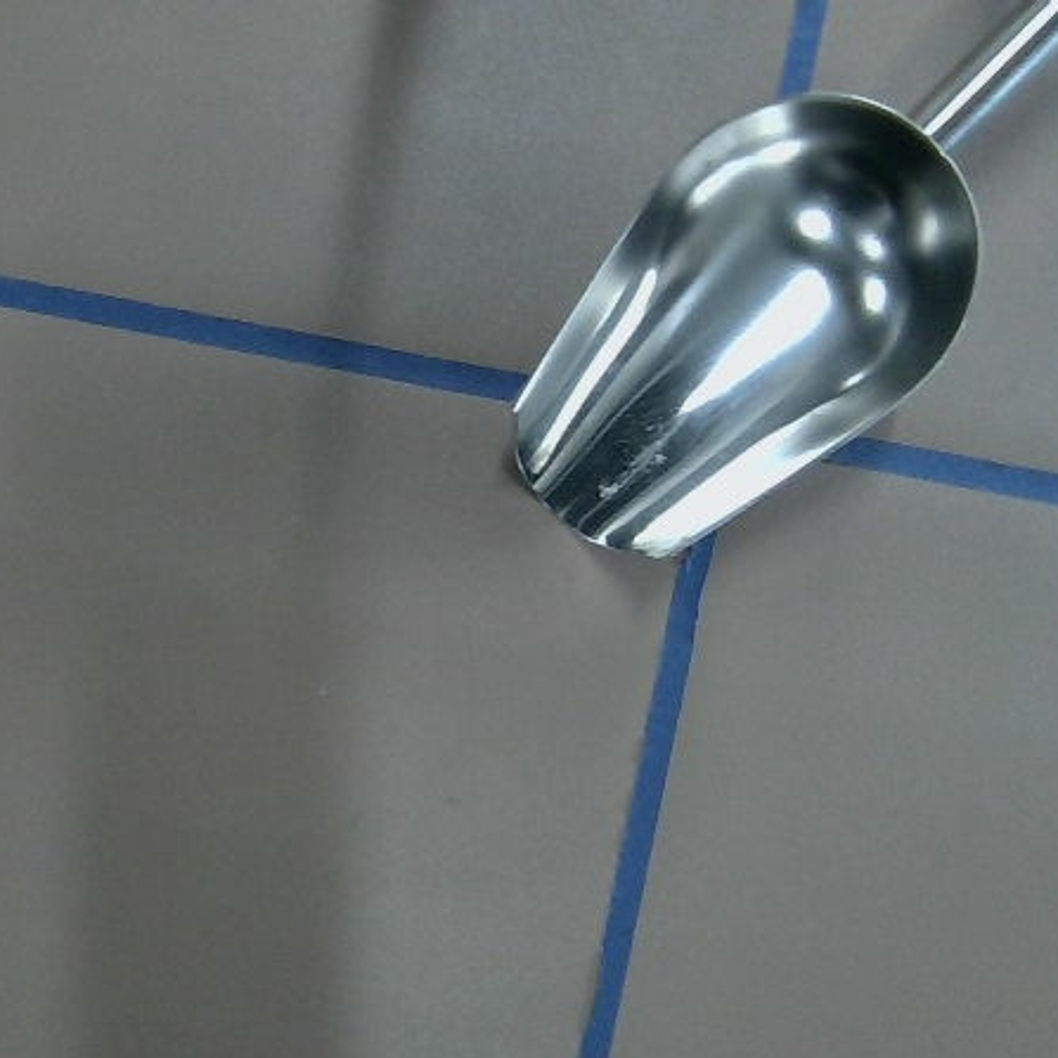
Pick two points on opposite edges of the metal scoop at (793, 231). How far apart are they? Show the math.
True span ≈ 9.4 cm
Edges: (687, 155), (948, 343)
Span in pixels = √((948 - 687)² + (343 - 155)²) = 322 px
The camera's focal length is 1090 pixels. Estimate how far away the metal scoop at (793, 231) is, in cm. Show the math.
Distance = focal length × true span / span in pixels = 1090 × 9.4 / 322 = 31.8 cm
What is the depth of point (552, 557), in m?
0.36
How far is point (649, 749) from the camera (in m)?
0.36
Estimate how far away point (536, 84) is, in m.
0.36
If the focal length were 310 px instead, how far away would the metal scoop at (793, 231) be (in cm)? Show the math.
Distance = focal length × true span / span in pixels = 310 × 9.4 / 322 = 9.0 cm
